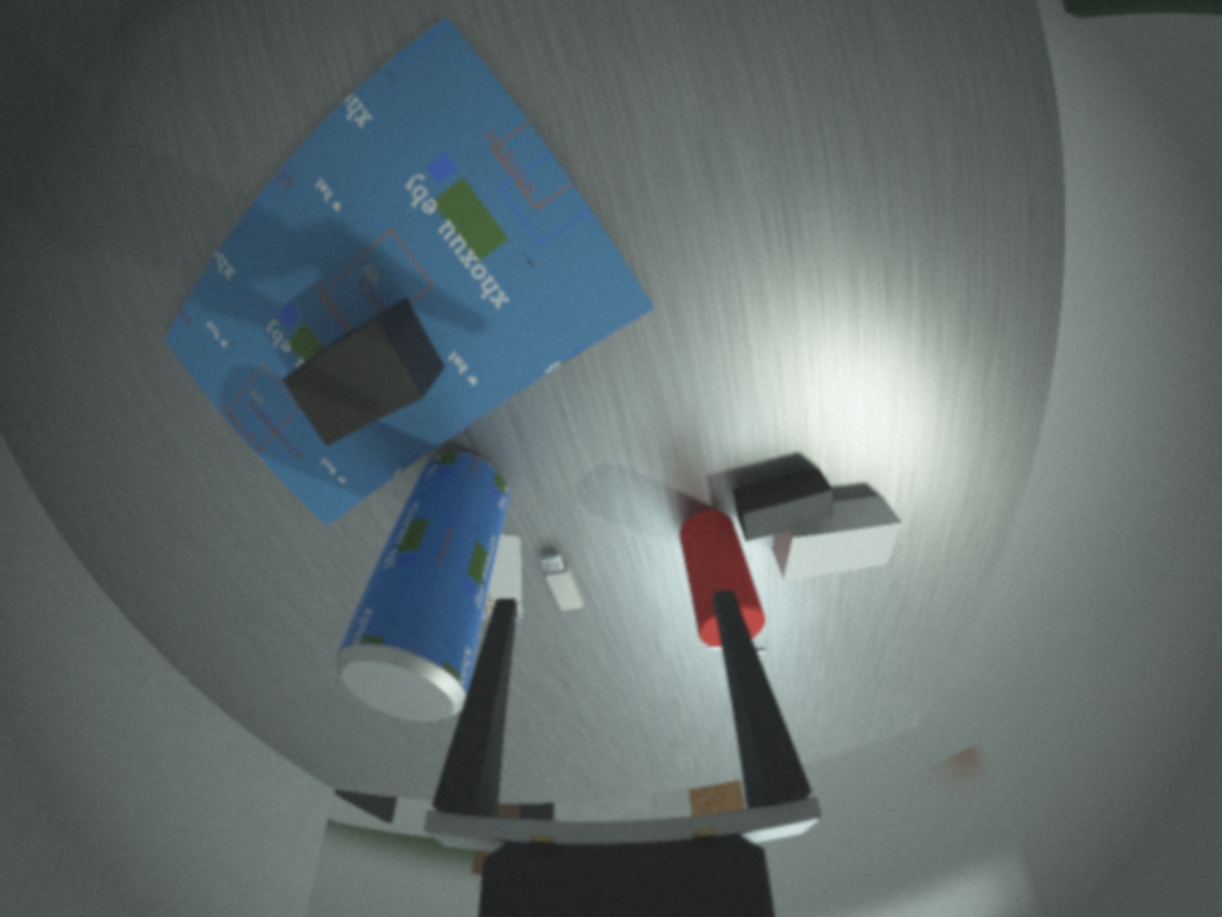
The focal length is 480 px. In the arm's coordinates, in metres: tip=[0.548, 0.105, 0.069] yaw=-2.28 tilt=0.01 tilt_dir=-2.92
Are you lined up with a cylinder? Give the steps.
Cylinder: pixel (718, 570)
Spot straight below the gripper: (607, 425)
Offset right in the image: about 0.054 m
Offset up in the image: about -0.059 m
Image right, in the arm's axes = (cos(yaw), sin(yaw)) = (cos(-2.28), sin(-2.28)) = (-0.651, -0.759)
Image up, in the arm's axes = (-sin(yaw), cos(yaw)) = (0.759, -0.651)
Move = offset right * image right + offset up * image up = 0.054 * (-0.651, -0.759) + (-0.059) * (0.759, -0.651) = (-0.080, -0.003) m
Goal = tip + move = (0.548, 0.105) + (-0.080, -0.003) = (0.468, 0.102) m
Length of the move = sqrt((-0.080)^2 + (-0.003)^2) = 0.080 m
Lined up (within 0.02 m)? 0.080 >= 0.02, so no
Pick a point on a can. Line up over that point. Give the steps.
Can: pixel (428, 593)
Spot straight below the gripper: (607, 425)
Offset right in the image: about -0.070 m
Offset up in the image: about -0.013 m
Image right, in the arm's axes = (cos(yaw), sin(yaw)) = (cos(-2.28), sin(-2.28)) = (-0.651, -0.759)
Image up, in the arm's axes = (-sin(yaw), cos(yaw)) = (0.759, -0.651)
Move = offset right * image right + offset up * image up = -0.070 * (-0.651, -0.759) + (-0.013) * (0.759, -0.651) = (0.036, 0.062) m
Goal = tip + move = (0.548, 0.105) + (0.036, 0.062) = (0.584, 0.167) m
Length of the move = sqrt(0.036^2 + 0.062^2) = 0.072 m
Lined up already (within 0.02 m)? 0.072 >= 0.02, so no
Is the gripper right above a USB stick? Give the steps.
USB stick: pixel (562, 581)
Spot straight below the gripper: (607, 425)
Offset right in the image: about -0.033 m
Offset up in the image: about -0.105 m
Image right, in the arm's axes = (cos(yaw), sin(yaw)) = (cos(-2.28), sin(-2.28)) = (-0.651, -0.759)
Image up, in the arm's axes = (-sin(yaw), cos(yaw)) = (0.759, -0.651)
Move = offset right * image right + offset up * image up = -0.033 * (-0.651, -0.759) + (-0.105) * (0.759, -0.651) = (-0.058, 0.093) m
Goal = tip + move = (0.548, 0.105) + (-0.058, 0.093) = (0.490, 0.198) m
Length of the move = sqrt((-0.058)^2 + 0.093^2) = 0.110 m
Lined up (within 0.02 m)? 0.110 >= 0.02, so no
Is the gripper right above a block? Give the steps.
Block: pixel (783, 503)
Spot straight below the gripper: (607, 425)
Offset right in the image: about 0.094 m
Offset up in the image: about -0.039 m
Image right, in the arm's axes = (cos(yaw), sin(yaw)) = (cos(-2.28), sin(-2.28)) = (-0.651, -0.759)
Image up, in the arm's axes = (-sin(yaw), cos(yaw)) = (0.759, -0.651)
Move = offset right * image right + offset up * image up = 0.094 * (-0.651, -0.759) + (-0.039) * (0.759, -0.651) = (-0.091, -0.046) m
Goal = tip + move = (0.548, 0.105) + (-0.091, -0.046) = (0.457, 0.059) m
Length of the move = sqrt((-0.091)^2 + (-0.046)^2) = 0.102 m
Lined up (within 0.02 m)? 0.102 >= 0.02, so no
